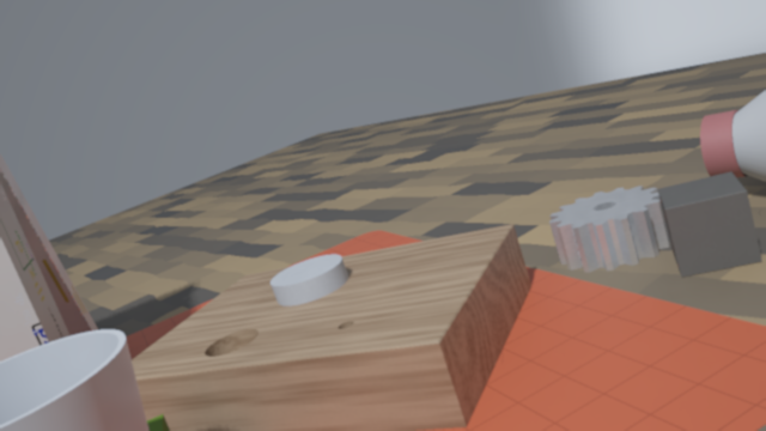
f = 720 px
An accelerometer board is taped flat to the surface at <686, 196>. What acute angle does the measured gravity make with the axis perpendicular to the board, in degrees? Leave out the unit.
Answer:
1
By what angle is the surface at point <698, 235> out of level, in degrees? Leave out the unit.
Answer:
90
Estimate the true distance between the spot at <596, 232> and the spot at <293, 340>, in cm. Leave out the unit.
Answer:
13.3
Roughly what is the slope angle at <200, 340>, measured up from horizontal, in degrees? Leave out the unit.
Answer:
0
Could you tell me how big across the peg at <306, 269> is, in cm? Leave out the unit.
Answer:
3.2
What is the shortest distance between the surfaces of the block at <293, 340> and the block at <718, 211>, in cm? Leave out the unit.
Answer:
5.8
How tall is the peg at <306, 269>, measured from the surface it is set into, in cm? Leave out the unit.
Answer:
0.9
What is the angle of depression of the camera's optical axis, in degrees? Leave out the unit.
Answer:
13
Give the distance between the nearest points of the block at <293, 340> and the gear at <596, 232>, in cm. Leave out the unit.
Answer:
2.0
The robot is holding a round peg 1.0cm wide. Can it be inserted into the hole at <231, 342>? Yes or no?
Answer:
Yes
